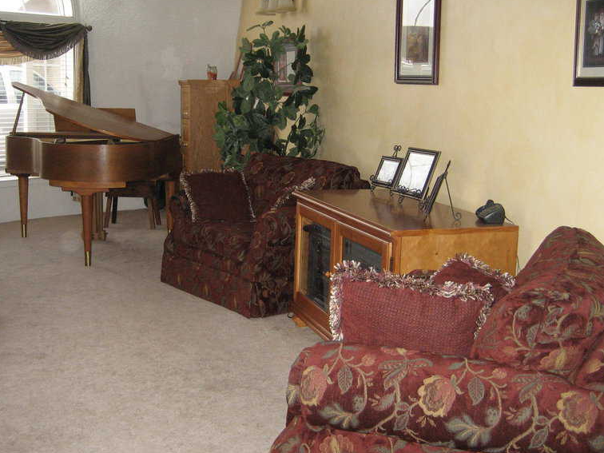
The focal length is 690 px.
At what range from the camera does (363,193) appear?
4.05 m

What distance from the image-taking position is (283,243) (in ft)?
13.6

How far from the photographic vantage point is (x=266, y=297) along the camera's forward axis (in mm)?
4193

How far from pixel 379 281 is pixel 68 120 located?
4.20 metres

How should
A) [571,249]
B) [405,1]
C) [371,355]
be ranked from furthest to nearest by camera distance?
[405,1], [571,249], [371,355]

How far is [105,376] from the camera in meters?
3.28

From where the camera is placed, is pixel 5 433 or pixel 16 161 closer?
pixel 5 433

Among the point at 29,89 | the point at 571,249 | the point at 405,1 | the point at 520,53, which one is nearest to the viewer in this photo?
the point at 571,249

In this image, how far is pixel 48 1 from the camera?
675 cm

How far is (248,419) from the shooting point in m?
2.91

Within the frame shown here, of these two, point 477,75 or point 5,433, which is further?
point 477,75

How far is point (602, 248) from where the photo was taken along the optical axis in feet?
7.34

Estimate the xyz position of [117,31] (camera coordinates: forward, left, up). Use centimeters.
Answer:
(703, 192, 203)

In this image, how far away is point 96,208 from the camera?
6022 millimetres

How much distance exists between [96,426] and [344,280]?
4.60ft

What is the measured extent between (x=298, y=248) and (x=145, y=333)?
1009 mm

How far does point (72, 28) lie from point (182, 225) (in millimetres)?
3172

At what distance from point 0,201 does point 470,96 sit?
190 inches

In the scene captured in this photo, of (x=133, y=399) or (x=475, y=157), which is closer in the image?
(x=133, y=399)

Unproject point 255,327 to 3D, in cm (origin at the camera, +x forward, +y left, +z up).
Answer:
(404, 28, -60)

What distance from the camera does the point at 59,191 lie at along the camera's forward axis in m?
7.05

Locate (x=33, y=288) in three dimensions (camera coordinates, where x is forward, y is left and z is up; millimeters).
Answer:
(4619, 1829, -426)

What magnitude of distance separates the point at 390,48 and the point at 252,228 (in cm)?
151
